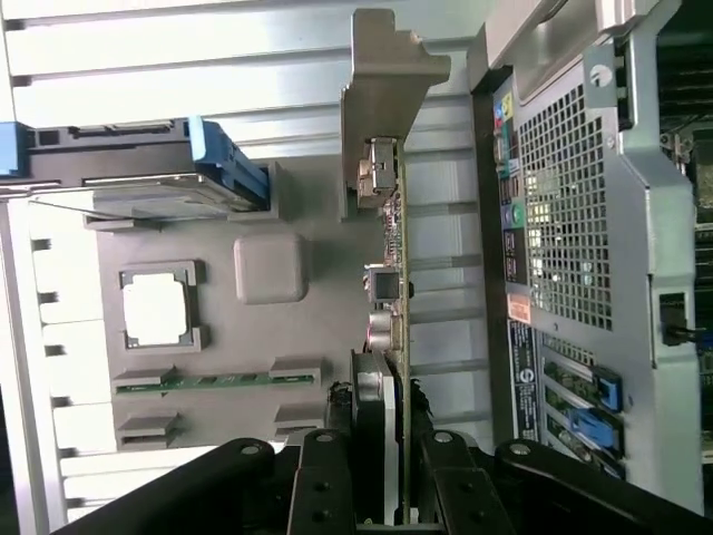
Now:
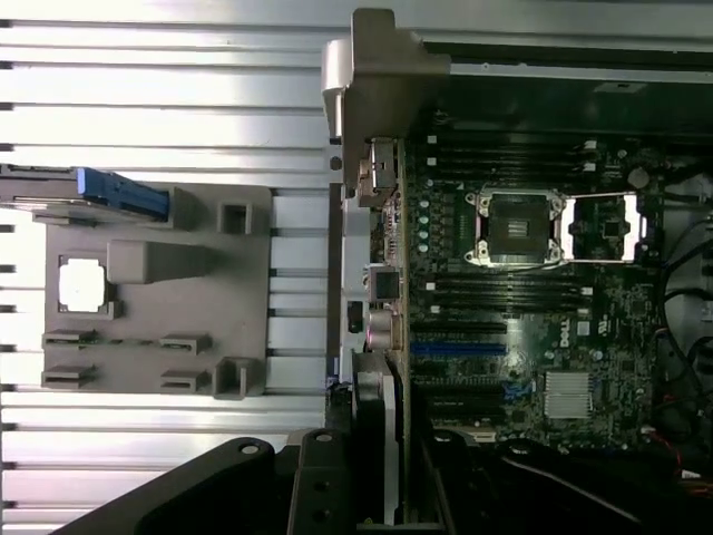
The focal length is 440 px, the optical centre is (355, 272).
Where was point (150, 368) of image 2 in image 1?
[257, 410]
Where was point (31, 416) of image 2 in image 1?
[103, 485]
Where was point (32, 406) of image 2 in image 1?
[103, 473]
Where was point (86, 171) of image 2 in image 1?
[203, 123]
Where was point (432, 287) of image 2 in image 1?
hidden
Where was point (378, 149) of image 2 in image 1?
moved
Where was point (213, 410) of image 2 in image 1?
hidden
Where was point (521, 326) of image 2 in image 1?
out of view
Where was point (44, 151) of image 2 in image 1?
hidden
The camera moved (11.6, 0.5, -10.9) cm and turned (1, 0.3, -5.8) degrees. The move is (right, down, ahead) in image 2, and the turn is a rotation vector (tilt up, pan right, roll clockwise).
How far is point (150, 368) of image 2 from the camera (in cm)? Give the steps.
Match in image 1: (257, 410)
Lens distortion: small
Corrected for the turn = (257, 410) rotated by (-1, -0.3, 5.8) degrees = (240, 408)
Disparity in x = 240 - 150 = 90 px
Pixels from centre = 240 - 355 = -115 px
Depth = (focal length · move right - pixels from centre · move ahead) / disparity = (440 · 11.6 - (-115) · (-10.9)) / 90 = (5104 - 1253.5) / 90 = 3850.5 / 90 = 42.8 cm
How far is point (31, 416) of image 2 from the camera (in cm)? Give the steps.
Match in image 1: (103, 485)
Lens distortion: small
Corrected for the turn = (103, 485) rotated by (-1, -0.3, 5.8) degrees = (77, 468)
Disparity in y = 468 - 416 = 52 px
Pixels from centre = 468 - 272 = 196 px
Depth = (focal length · move down - pixels from centre · move ahead) / disparity = (440 · 0.5 - 196 · (-10.9)) / 52 = (220 - (-2136.4)) / 52 = 2356.4 / 52 = 45.3 cm
